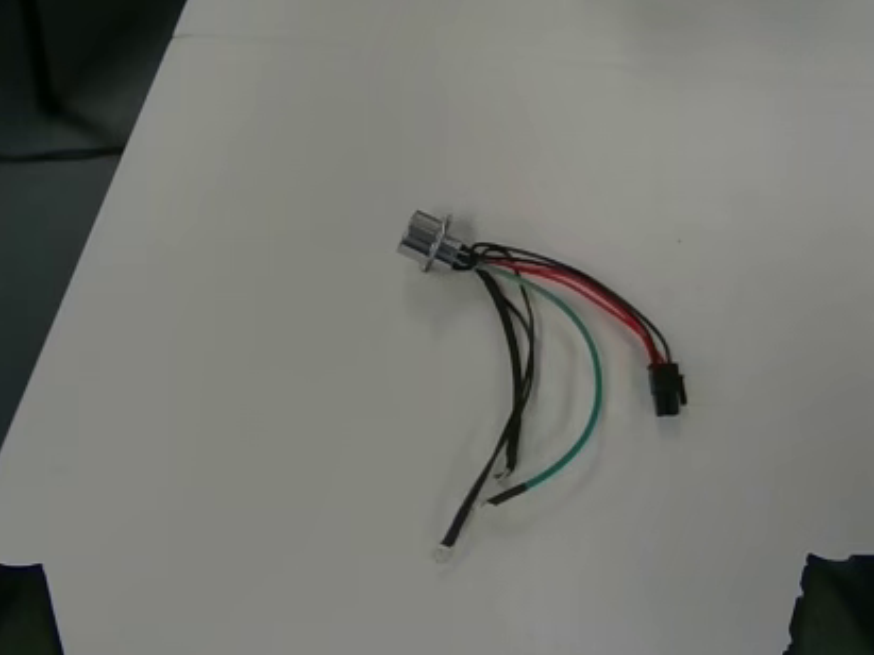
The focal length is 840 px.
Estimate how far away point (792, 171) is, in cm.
47.7
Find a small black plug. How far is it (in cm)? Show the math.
Location: (666, 381)
Opposite edges: (664, 361), (672, 416)
Span in the image = sqrt((672 - 664)^2 + (416 - 361)^2) = 56 px
Physical span: about 2.7 cm
Distance = focal length * physical span / span in the image = 840 * 2.7 / 56 = 40.5 cm
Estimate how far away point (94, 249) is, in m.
0.512
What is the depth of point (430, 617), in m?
0.389
